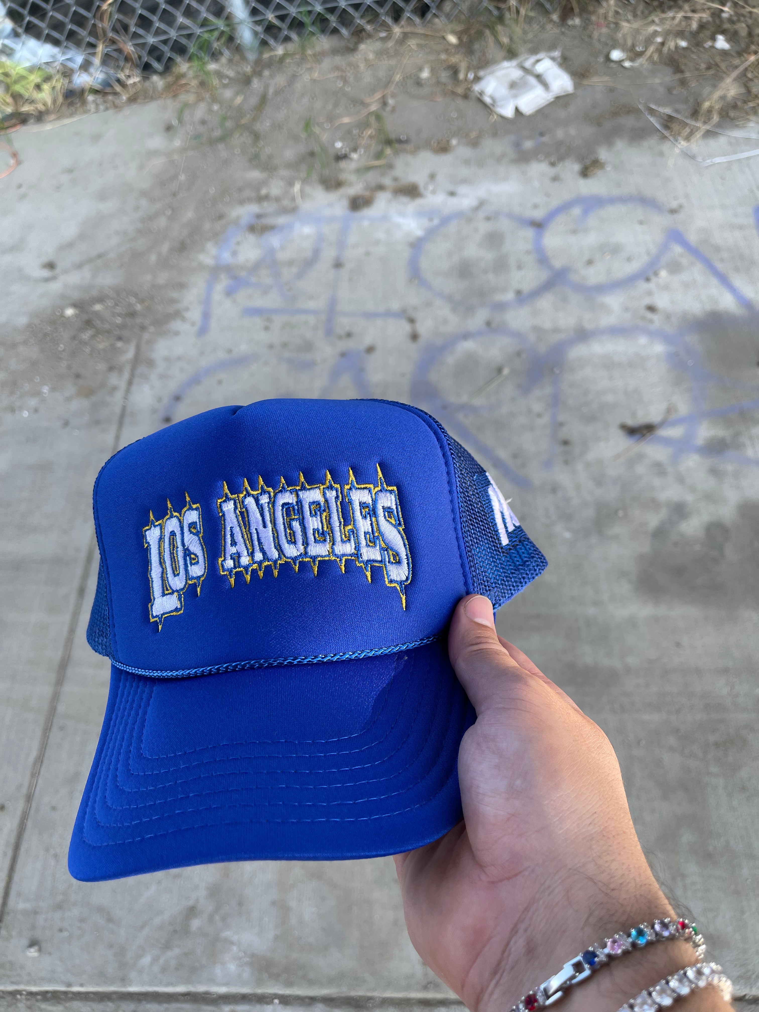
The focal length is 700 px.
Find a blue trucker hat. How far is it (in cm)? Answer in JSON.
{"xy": [283, 635], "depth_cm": 30.6}
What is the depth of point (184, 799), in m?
0.289
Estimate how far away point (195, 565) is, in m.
0.322
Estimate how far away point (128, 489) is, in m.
0.349
